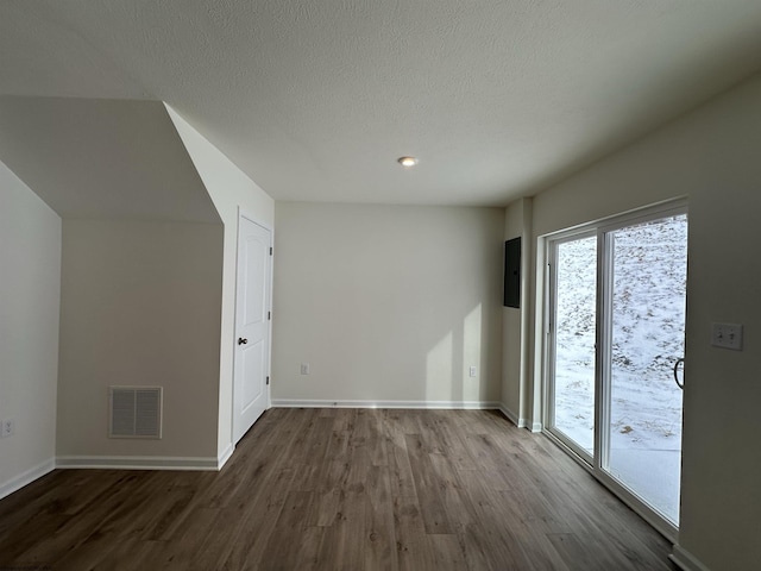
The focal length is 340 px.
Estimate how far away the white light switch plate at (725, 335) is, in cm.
157.9
